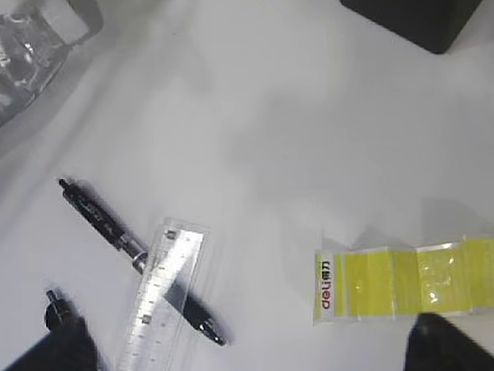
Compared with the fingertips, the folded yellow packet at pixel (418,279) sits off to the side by 9.6 cm right.
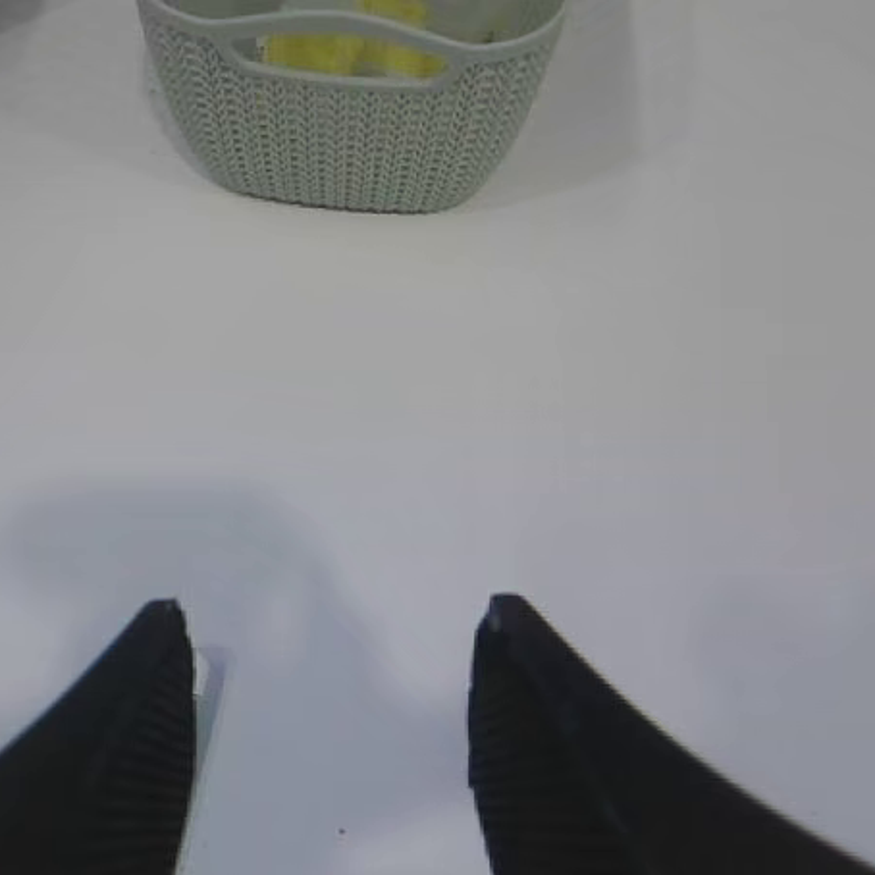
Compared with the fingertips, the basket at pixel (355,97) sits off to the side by 1.4 cm right.
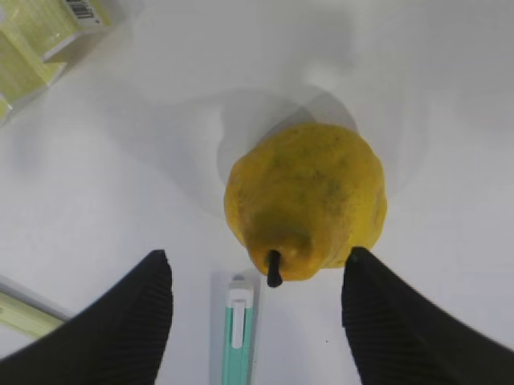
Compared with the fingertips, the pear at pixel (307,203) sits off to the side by 2.0 cm right.
